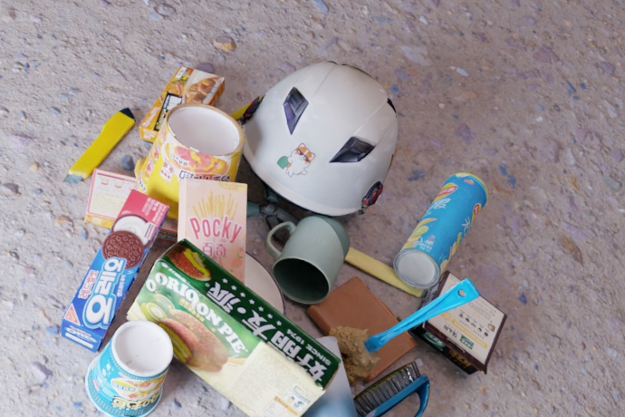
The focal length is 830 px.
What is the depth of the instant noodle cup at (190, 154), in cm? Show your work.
Edges: (227, 114), (168, 215)
Actual size across the line of sight ≈ 15.7 cm
Size in pixels = √((227 - 168)² + (215 - 114)²) = 117 px
Distance from the camera = focal length × actual size / size in pixels = 830 × 15.7 / 117 = 111.4 cm
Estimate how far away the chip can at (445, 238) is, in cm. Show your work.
Edges: (478, 177), (407, 285)
Actual size across the line of sight ≈ 19.3 cm
Size in pixels = √((478 - 407)² + (285 - 177)²) = 129 px
Distance from the camera = focal length × actual size / size in pixels = 830 × 19.3 / 129 = 124.2 cm
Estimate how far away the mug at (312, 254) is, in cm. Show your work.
Edges: (309, 215), (309, 305)
Actual size across the line of sight ≈ 12.3 cm
Size in pixels = 305 - 215 = 90 px
Distance from the camera = focal length × actual size / size in pixels = 830 × 12.3 / 90 = 113.4 cm
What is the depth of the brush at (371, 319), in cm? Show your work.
Edges: (330, 293), (391, 365)
Actual size across the line of sight ≈ 11.7 cm
Size in pixels = √((391 - 330)² + (365 - 293)²) = 94 px
Distance from the camera = focal length × actual size / size in pixels = 830 × 11.7 / 94 = 103.3 cm
